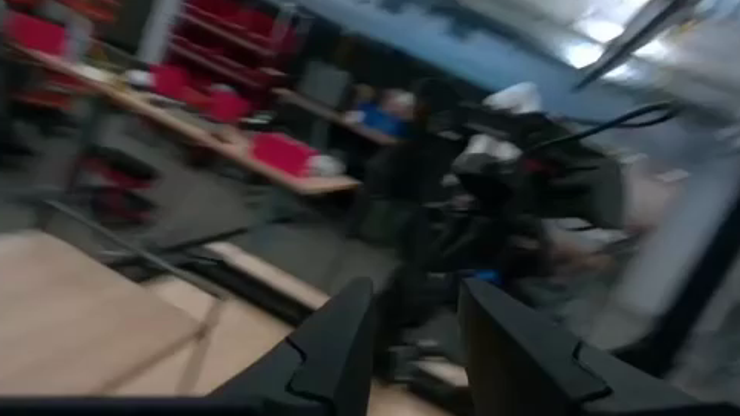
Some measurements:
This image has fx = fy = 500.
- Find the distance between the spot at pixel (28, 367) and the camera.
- 0.32 m
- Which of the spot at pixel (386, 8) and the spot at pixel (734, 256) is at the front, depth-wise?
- the spot at pixel (734, 256)
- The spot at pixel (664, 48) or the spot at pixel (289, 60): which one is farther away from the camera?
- the spot at pixel (289, 60)
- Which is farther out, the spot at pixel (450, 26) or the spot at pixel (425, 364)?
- the spot at pixel (450, 26)
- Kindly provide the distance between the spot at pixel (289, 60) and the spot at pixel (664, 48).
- 3.06 m
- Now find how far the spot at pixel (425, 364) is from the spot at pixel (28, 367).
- 0.65 m
